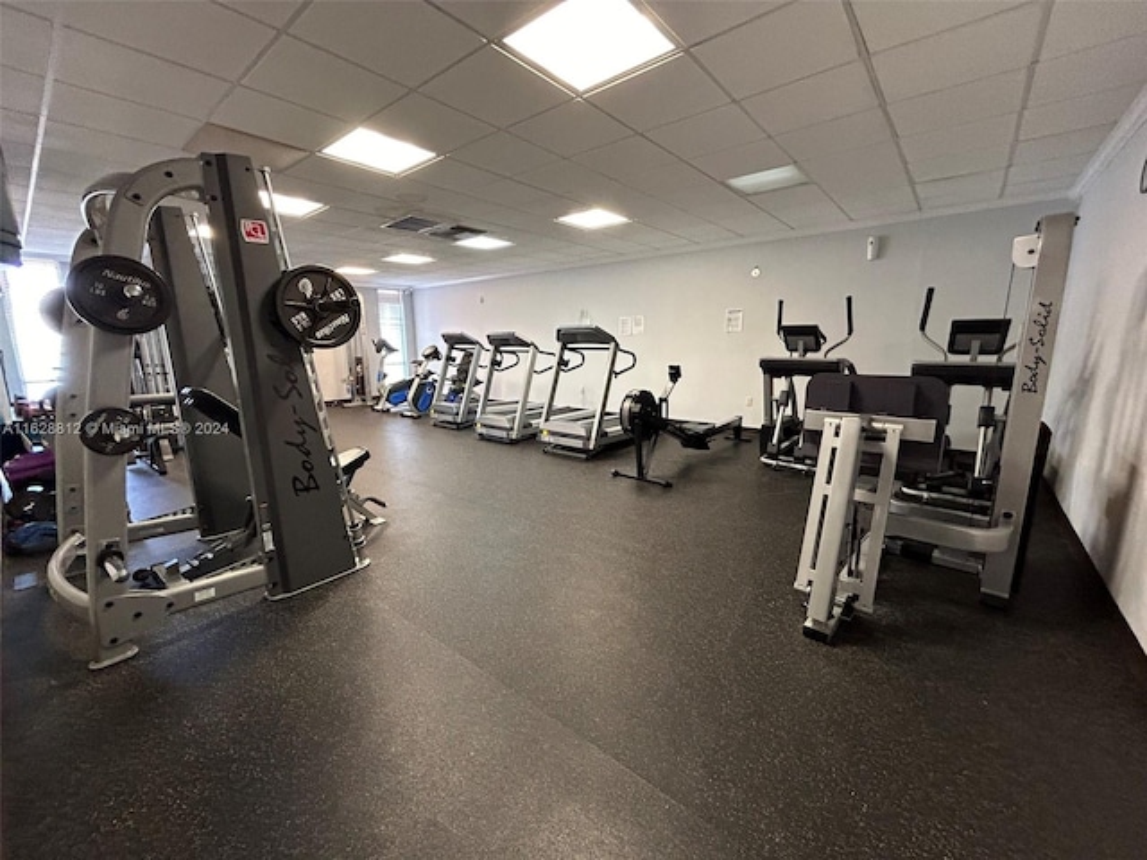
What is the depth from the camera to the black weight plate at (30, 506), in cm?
323.6
